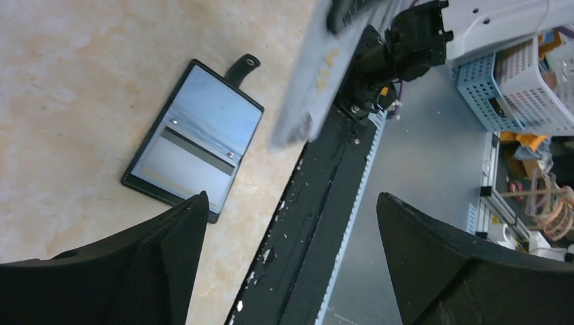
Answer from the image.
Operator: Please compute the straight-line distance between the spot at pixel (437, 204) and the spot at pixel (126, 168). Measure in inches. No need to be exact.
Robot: 22 in
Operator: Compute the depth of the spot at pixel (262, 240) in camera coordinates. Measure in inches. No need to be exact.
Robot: 14 in
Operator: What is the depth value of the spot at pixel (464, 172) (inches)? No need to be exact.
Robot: 27 in
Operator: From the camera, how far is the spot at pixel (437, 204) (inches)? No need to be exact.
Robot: 24 in
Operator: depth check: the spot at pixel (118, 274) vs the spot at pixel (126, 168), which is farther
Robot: the spot at pixel (126, 168)
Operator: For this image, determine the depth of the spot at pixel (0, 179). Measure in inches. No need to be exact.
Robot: 9 in
